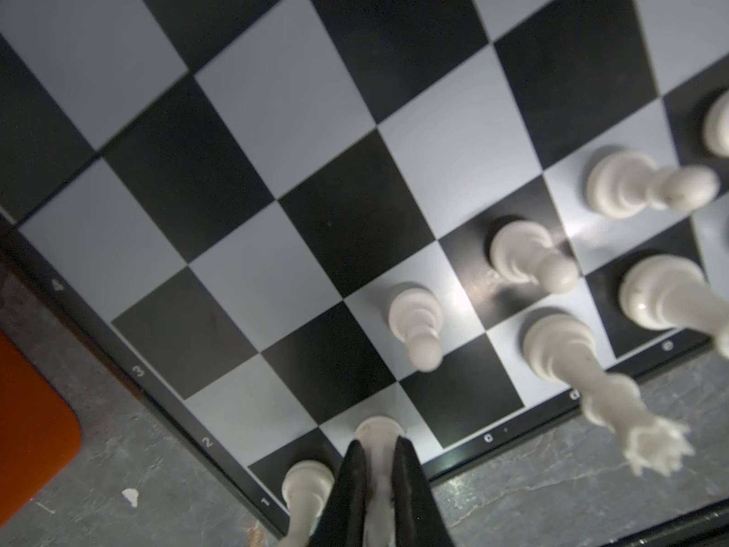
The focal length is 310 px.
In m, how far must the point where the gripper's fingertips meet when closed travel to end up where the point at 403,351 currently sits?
0.03

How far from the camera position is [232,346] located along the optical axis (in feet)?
0.32

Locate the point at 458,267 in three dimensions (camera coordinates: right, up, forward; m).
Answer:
(0.027, 0.002, 0.086)

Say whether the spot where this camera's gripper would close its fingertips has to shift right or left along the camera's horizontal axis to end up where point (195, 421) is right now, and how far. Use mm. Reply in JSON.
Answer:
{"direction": "left", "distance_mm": 61}

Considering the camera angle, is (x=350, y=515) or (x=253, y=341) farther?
(x=253, y=341)

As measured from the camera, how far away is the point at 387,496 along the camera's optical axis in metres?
0.08

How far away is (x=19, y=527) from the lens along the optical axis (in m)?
0.15

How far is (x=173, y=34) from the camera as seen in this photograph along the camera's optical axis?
0.239ft

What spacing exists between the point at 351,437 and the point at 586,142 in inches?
4.23

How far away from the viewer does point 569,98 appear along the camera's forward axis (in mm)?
73

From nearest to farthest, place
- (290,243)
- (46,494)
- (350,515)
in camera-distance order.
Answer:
(350,515), (290,243), (46,494)

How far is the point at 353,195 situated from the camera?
81 millimetres

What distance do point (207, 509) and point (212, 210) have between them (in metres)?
0.13

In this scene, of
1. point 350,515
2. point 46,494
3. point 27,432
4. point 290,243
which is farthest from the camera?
point 46,494

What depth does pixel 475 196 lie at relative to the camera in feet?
0.26

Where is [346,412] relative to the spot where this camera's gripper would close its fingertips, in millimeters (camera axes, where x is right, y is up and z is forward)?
(-10, 9, 8)

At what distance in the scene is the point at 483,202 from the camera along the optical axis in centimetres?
8.0

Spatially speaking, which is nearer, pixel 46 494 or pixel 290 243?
pixel 290 243

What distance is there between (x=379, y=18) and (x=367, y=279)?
0.06 m

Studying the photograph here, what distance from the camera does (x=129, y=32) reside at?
0.07 meters

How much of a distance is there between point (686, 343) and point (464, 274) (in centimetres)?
7.6

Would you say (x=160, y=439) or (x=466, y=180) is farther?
(x=160, y=439)

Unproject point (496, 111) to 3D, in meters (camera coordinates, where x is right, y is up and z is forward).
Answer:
(0.033, 0.037, 0.074)

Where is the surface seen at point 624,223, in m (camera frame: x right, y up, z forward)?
(0.071, 0.013, 0.080)

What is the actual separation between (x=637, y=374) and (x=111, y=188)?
0.538ft

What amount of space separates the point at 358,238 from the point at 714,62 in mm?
95

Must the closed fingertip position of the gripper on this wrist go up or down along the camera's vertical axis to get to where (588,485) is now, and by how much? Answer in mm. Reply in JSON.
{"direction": "down", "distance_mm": 37}
